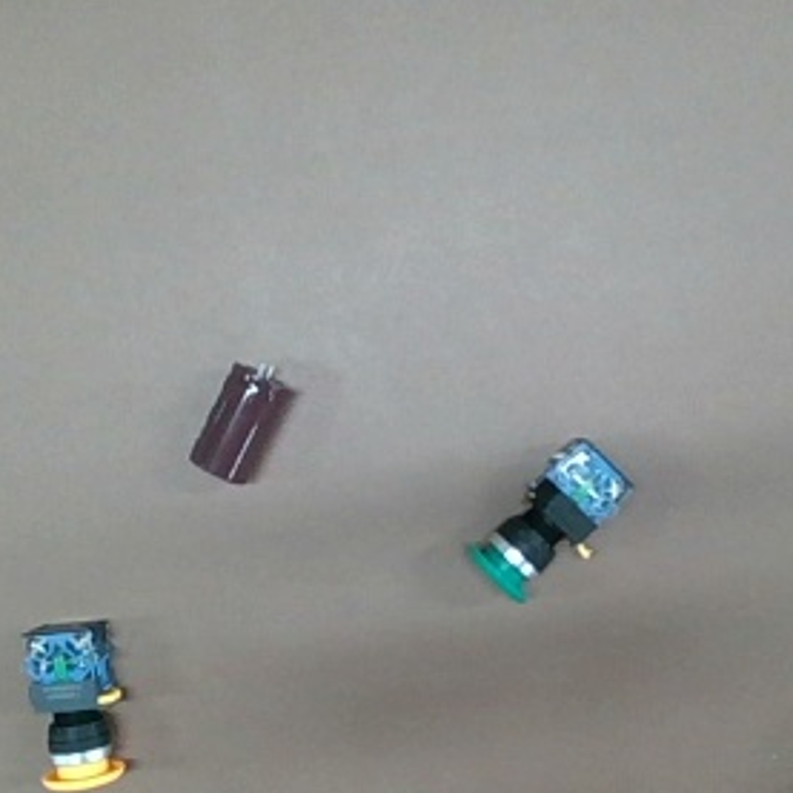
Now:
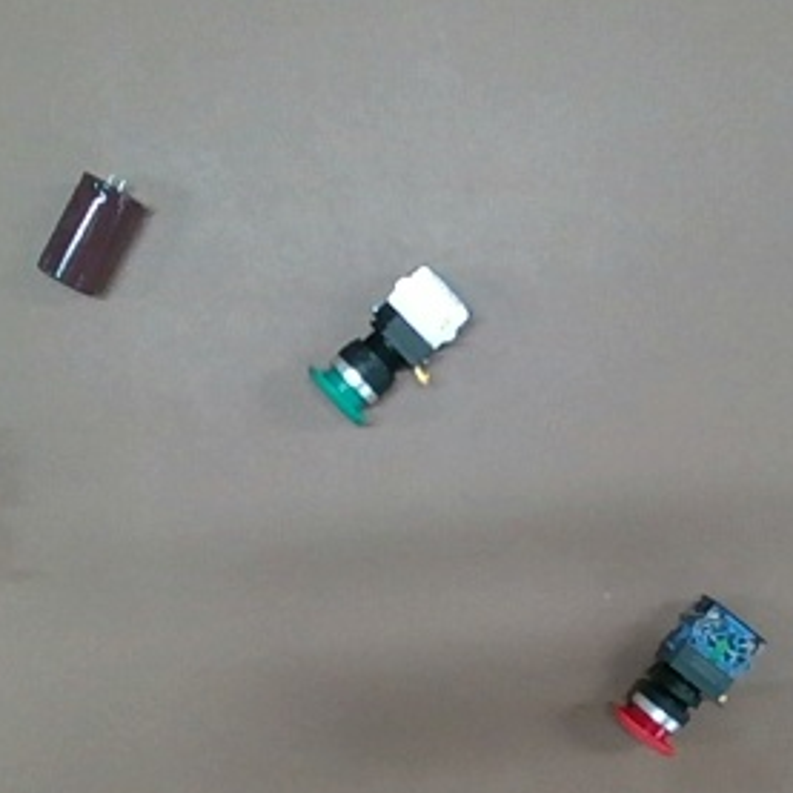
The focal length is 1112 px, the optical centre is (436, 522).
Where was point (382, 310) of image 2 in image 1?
[540, 485]
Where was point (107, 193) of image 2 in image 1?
[257, 383]
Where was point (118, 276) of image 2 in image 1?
[268, 460]
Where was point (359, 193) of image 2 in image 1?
[509, 367]
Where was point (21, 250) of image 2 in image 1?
[171, 442]
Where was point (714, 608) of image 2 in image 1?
out of view
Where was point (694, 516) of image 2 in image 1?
out of view
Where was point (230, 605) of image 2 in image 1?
[390, 783]
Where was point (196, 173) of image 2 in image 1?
[343, 355]
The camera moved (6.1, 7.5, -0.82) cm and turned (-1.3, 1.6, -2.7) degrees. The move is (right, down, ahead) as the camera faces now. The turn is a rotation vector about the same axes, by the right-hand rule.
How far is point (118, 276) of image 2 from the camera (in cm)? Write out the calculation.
In image 1: (268, 460)
Lens distortion: small
Without the rotation = (268, 460) rotated by (1.3, -1.6, 2.7) degrees = (240, 426)
Parallax in y = 426 − 276 = 150 px
Pixels from centre = 426 − 522 = -96 px
Depth = (focal length × move down − pixels from centre × move ahead) ÷ parallax = (1112 × 7.5 − (-96) × (-0.82)) ÷ 150 = (8340 − 78.72) ÷ 150 = 8261.28 ÷ 150 = 55.1 cm
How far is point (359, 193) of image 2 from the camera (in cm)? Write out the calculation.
In image 1: (509, 367)
Lens distortion: small
Without the rotation = (509, 367) rotated by (1.3, -1.6, 2.7) degrees = (486, 344)
Parallax in y = 344 − 193 = 151 px
Pixels from centre = 344 − 522 = -178 px
Depth = (focal length × move down − pixels from centre × move ahead) ÷ parallax = (1112 × 7.5 − (-178) × (-0.82)) ÷ 151 = (8340 − 145.96) ÷ 151 = 8194.04 ÷ 151 = 54.3 cm
